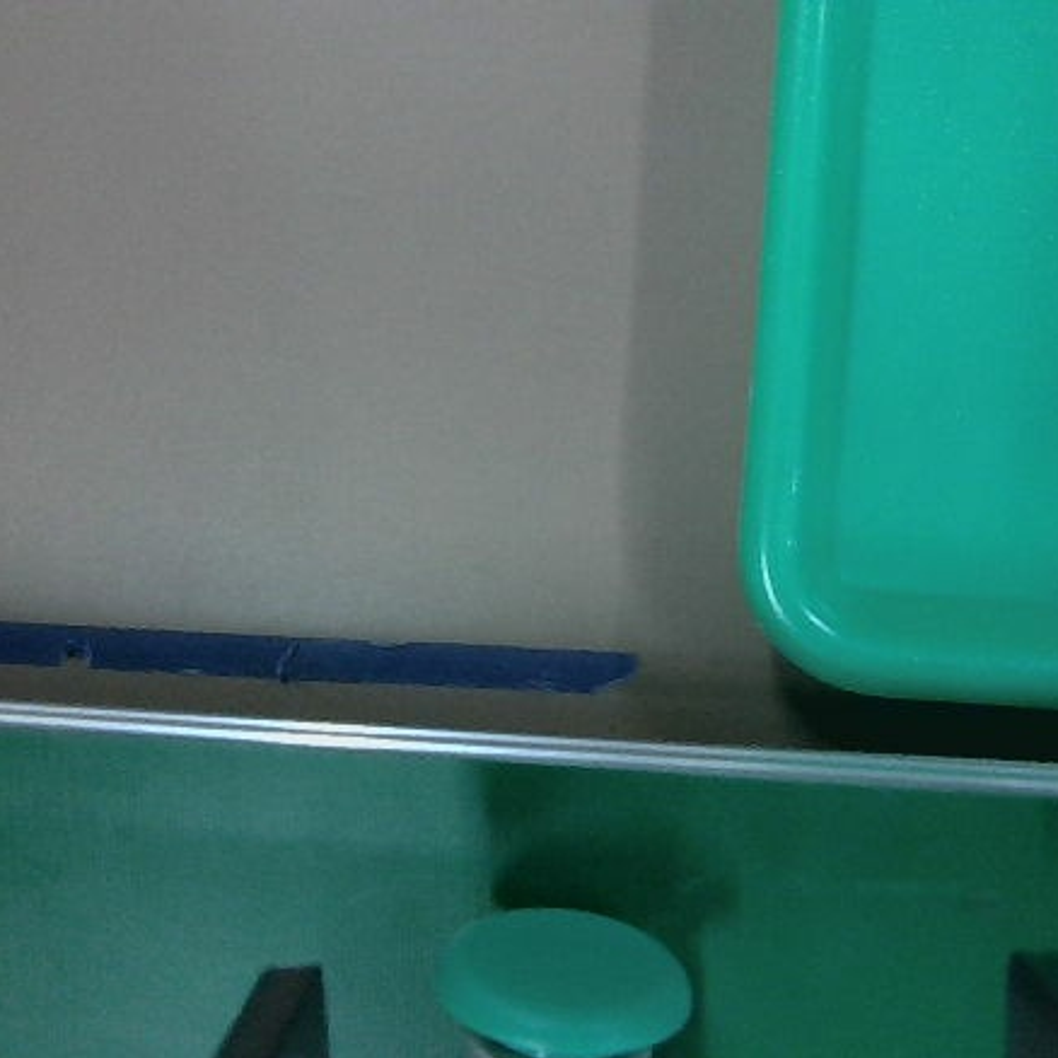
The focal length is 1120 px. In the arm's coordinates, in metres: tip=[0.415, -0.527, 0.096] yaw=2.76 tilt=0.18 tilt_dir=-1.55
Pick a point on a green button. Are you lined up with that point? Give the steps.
Green button: at (551, 984)
Spot straight below the gripper: (658, 932)
Error right in the image ~ -0.018 m
Error up in the image ~ -0.007 m
Image right, in the arm's axes = (cos(yaw), sin(yaw)) = (cos(2.76), sin(2.76)) = (-0.928, 0.372)
Image up, in the arm's axes = (-sin(yaw), cos(yaw)) = (-0.372, -0.928)
Move = error right * image right + error up * image up = -0.018 * (-0.928, 0.372) + (-0.007) * (-0.372, -0.928) = (0.019, 0.000) m
Goal = tip + move = (0.415, -0.527) + (0.019, 0.000) = (0.434, -0.527) m
Length of the move = sqrt(0.019**2 + 0.000**2) = 0.019 m
Lined up (within 0.02 m)? 0.019 < 0.02, so yes
